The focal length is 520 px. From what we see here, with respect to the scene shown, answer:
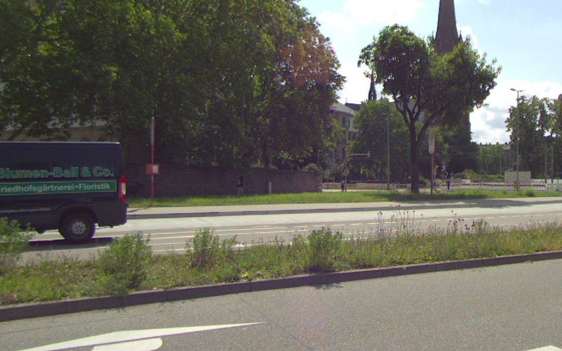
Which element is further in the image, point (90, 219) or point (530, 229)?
point (90, 219)

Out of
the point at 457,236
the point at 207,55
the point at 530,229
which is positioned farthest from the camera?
the point at 207,55

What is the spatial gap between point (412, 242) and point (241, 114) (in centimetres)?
3759

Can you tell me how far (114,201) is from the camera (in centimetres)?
1213

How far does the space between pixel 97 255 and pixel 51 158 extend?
5443mm

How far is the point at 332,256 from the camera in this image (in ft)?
25.5

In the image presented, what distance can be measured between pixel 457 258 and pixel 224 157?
35899 mm

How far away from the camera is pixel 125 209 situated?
40.1ft

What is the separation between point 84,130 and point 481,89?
3773 cm

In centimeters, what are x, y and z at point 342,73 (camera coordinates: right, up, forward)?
(559, 889, 4643)

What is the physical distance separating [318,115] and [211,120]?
35.8 ft

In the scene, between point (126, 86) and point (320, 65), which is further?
point (320, 65)

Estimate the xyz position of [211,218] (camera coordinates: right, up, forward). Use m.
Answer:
(-2.31, -1.40, 18.02)

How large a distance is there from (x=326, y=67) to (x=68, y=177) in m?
36.4

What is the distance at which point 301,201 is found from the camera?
23019mm

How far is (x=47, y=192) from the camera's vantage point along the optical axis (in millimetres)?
11590

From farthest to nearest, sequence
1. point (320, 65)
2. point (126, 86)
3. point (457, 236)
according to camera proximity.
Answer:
point (320, 65)
point (126, 86)
point (457, 236)

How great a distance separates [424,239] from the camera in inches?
359

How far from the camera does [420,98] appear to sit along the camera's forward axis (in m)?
33.3

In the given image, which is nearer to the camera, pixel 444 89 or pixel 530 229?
pixel 530 229

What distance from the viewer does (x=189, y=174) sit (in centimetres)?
4044

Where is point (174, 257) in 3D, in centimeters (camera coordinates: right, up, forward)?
(-150, -113, 761)

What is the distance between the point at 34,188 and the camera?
11.5 metres
